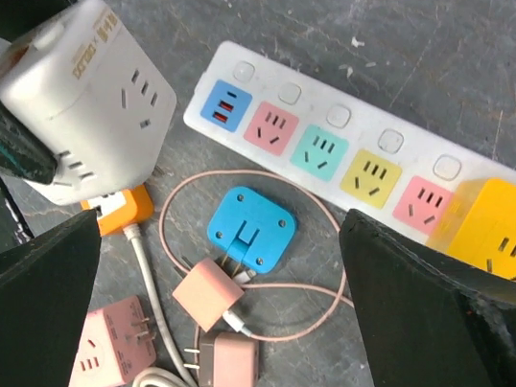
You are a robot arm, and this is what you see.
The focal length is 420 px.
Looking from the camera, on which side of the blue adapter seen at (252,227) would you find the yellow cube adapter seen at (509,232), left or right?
Right
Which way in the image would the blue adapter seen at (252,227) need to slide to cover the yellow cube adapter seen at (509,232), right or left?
Right
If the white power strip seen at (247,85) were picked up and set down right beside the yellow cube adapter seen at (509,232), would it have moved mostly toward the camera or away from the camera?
Toward the camera
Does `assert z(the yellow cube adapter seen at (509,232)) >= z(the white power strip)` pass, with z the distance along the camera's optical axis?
No
